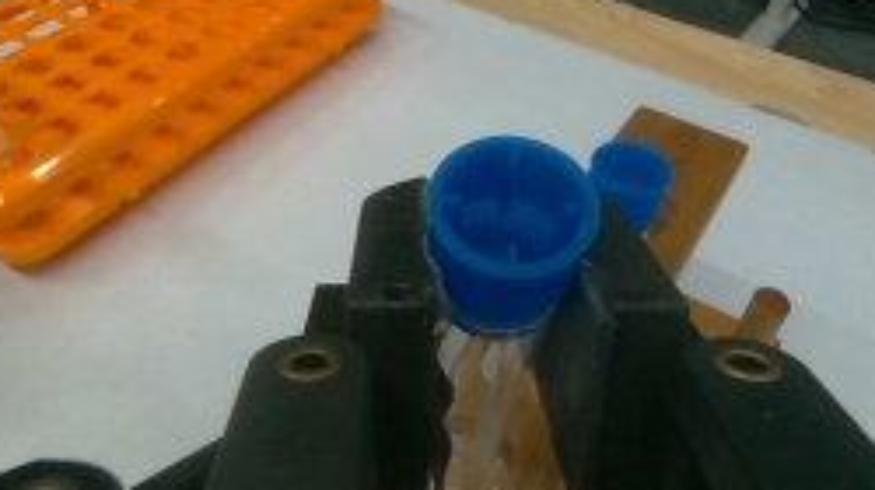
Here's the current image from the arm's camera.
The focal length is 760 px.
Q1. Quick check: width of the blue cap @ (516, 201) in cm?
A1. That'd be about 1.7 cm.

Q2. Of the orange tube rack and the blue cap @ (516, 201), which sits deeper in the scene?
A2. It's the orange tube rack.

